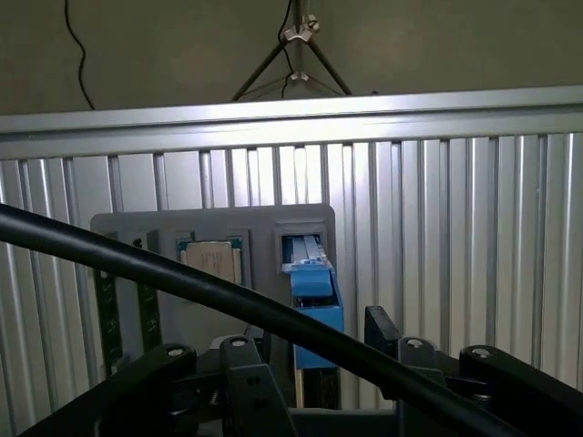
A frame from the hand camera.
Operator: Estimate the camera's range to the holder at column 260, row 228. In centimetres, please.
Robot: It's roughly 29.7 cm from the lens.
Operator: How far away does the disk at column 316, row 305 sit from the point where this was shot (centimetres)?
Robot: 14.7 cm or so.
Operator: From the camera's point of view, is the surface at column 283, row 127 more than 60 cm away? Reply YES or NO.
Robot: NO
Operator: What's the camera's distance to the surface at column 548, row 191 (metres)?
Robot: 0.299 m or so.
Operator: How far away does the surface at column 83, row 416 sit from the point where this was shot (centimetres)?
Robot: Close to 7.1 cm.
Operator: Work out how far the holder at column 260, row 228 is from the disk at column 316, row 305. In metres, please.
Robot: My estimate is 0.156 m.
